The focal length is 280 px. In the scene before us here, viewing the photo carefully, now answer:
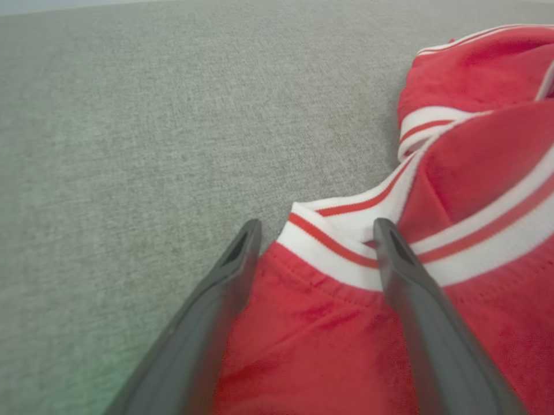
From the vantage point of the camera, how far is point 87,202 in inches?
4.27

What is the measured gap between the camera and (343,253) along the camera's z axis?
0.308ft

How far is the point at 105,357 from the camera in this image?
0.082 meters

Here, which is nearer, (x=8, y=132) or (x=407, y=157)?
(x=407, y=157)

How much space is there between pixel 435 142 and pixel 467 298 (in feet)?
0.173

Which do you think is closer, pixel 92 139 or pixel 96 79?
pixel 92 139

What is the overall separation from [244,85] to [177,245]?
0.094 m

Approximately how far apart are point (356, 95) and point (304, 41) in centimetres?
6.3

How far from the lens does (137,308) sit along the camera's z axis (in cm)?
8.9

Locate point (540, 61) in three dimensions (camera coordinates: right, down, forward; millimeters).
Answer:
(117, -66, 107)

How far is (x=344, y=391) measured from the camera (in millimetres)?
74

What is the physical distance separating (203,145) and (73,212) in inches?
2.11

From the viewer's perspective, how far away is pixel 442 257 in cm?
8.1

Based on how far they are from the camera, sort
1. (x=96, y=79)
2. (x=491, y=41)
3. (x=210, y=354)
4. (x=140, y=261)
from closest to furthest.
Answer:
(x=210, y=354) → (x=140, y=261) → (x=491, y=41) → (x=96, y=79)

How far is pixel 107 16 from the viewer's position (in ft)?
0.635

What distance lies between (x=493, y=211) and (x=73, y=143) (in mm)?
159

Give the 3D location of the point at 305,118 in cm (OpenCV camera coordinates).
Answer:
(1.5, -4.4, 13.8)

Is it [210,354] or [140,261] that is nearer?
[210,354]

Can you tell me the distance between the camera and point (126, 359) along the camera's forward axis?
3.22 inches

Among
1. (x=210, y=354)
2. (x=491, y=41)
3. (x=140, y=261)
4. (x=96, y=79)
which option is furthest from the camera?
(x=96, y=79)

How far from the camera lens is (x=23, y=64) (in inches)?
6.17

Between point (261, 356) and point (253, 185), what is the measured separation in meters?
0.064

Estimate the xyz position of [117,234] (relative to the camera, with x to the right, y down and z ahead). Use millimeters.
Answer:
(-55, 10, 102)
